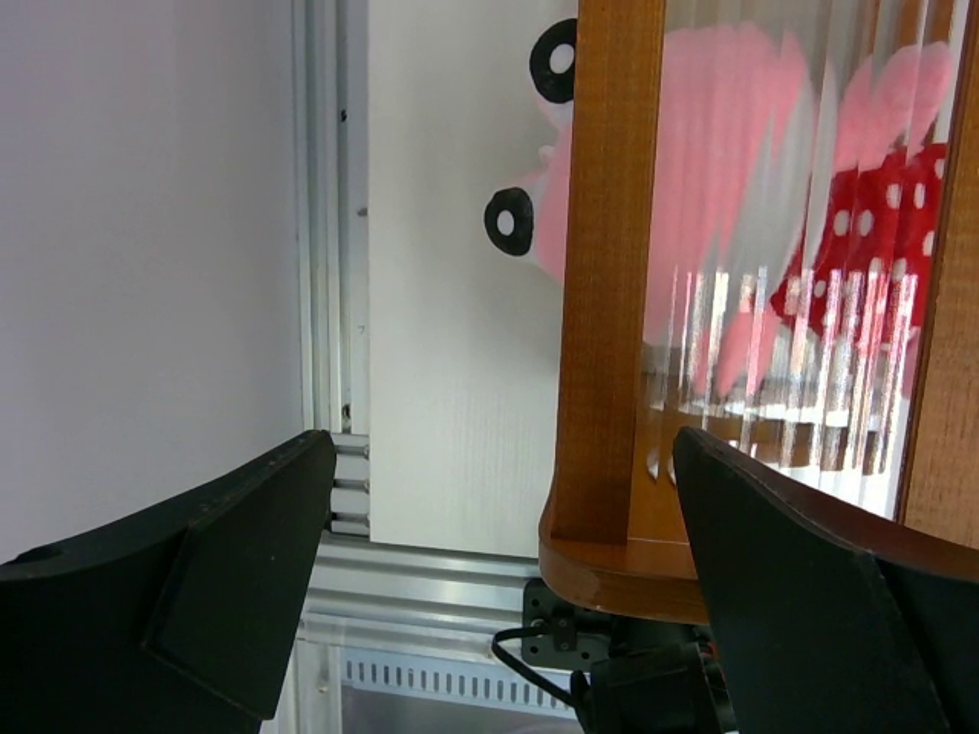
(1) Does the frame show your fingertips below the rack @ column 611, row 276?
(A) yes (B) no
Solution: A
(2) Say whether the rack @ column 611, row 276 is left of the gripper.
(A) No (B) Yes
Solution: A
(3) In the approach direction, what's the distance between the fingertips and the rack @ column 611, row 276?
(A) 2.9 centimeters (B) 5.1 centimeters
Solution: A
